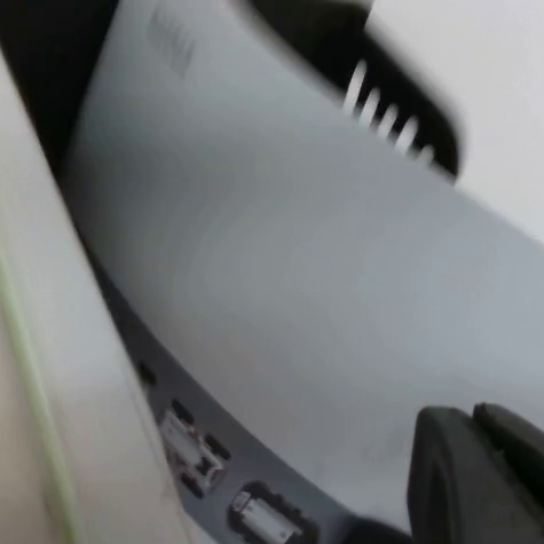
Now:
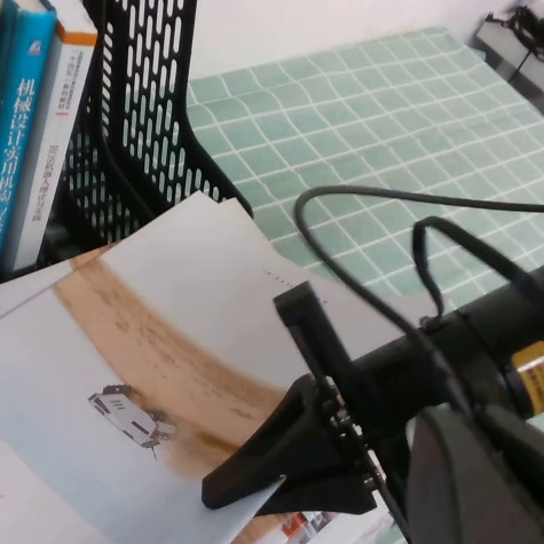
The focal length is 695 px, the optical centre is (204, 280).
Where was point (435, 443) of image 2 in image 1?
on the gripper
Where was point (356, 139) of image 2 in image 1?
hidden
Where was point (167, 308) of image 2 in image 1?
out of view
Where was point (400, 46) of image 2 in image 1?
out of view
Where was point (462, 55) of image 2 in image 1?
out of view
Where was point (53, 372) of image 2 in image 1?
out of view
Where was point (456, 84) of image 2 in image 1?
out of view
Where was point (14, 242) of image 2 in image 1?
out of view
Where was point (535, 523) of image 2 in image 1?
on the gripper
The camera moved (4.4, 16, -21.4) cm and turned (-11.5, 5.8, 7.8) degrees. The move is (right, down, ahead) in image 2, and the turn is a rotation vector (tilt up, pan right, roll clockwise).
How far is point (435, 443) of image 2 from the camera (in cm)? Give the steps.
Match in image 1: it moves with the camera, so can't triangulate
Depth ≈ 10.2 cm
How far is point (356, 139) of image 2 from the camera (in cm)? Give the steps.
Match in image 1: hidden, so can't triangulate
Depth ≈ 86.2 cm
